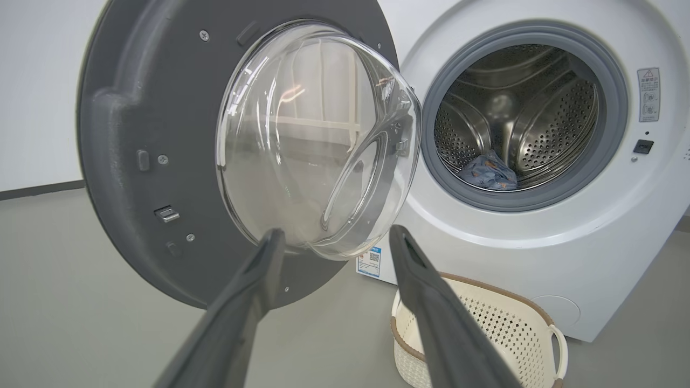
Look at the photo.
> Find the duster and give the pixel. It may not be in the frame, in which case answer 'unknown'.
unknown
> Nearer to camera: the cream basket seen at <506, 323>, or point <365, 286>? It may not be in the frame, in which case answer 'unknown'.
cream basket seen at <506, 323>
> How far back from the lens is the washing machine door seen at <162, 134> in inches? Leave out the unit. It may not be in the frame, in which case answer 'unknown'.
7.3
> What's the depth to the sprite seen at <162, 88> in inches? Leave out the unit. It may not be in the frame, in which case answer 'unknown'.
unknown
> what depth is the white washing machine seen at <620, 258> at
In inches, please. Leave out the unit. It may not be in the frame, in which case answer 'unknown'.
17.3
